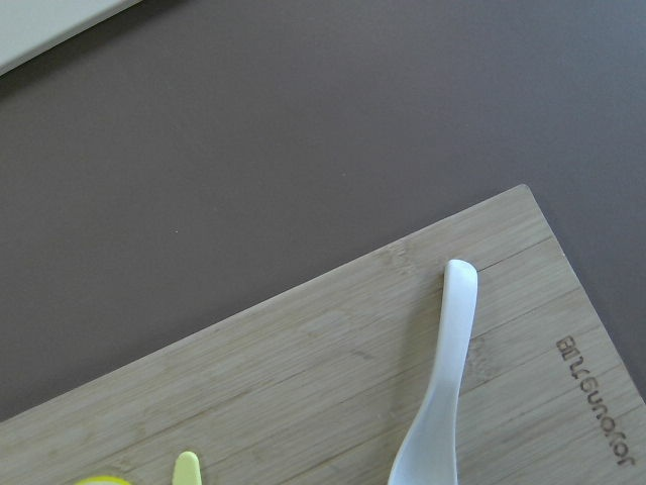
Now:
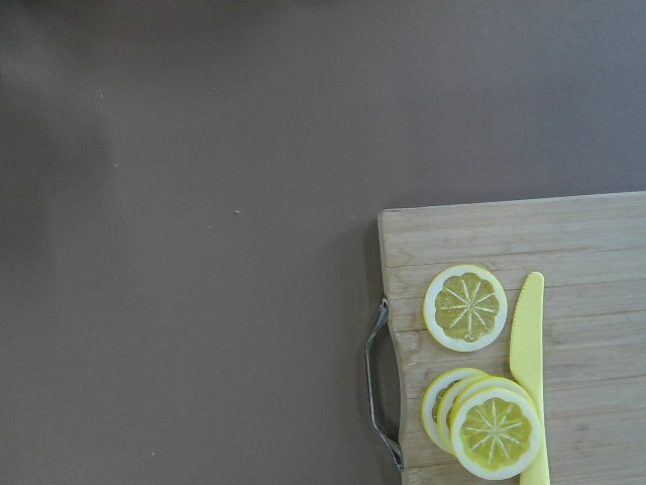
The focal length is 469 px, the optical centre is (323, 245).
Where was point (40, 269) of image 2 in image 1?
out of view
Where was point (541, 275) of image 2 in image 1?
[193, 454]
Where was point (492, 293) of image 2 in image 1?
out of view
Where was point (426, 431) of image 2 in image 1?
out of view
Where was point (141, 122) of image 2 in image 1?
out of view
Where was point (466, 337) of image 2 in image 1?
out of view
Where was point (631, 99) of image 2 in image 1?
[277, 160]
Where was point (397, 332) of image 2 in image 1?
out of view
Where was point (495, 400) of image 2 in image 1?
out of view
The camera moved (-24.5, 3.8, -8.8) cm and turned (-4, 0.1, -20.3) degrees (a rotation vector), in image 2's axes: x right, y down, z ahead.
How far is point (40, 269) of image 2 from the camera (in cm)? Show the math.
Same point in image 1: out of view, so can't triangulate
Depth by eye ≈ 32.1 cm
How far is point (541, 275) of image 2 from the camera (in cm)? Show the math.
Same point in image 1: (193, 454)
Lens distortion: small
Without the rotation = (193, 454) rotated by (4, -0.1, 20.3) degrees = (138, 361)
Parallax in x = 138 − 541 = -403 px
Pixels from centre = 138 − 323 = -185 px
Depth = (focal length × move right − pixels from centre × move ahead) / parallax = (469 × (-24.5) − (-185) × (-8.8)) / (-403) = (-11490.5 − 1628) / (-403) = -13118.5 / (-403) = 32.6 cm
